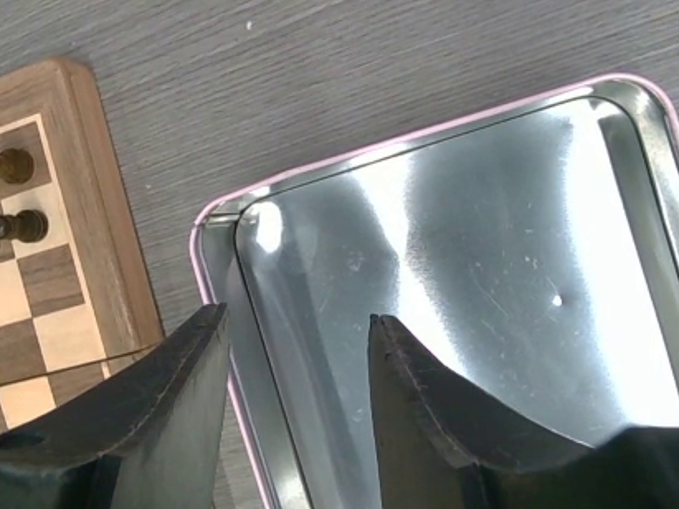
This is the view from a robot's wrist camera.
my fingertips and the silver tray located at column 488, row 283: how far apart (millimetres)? approximately 156 mm
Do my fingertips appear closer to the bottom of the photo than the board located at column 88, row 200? yes
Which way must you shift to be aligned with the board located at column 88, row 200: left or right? left
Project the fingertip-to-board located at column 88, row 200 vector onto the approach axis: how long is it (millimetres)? approximately 127 mm
